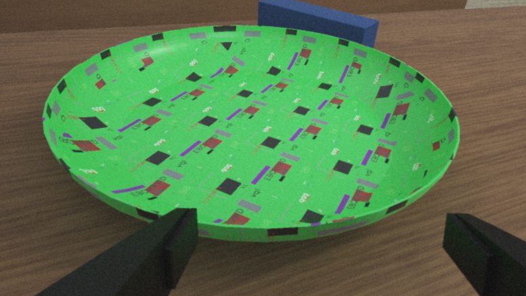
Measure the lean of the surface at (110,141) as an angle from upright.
63 degrees

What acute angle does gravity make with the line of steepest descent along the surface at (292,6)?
88 degrees

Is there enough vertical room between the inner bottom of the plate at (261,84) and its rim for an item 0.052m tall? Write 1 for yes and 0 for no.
0

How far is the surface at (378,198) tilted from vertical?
61 degrees

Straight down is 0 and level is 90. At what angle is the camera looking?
54 degrees

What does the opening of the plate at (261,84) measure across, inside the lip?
0.263m

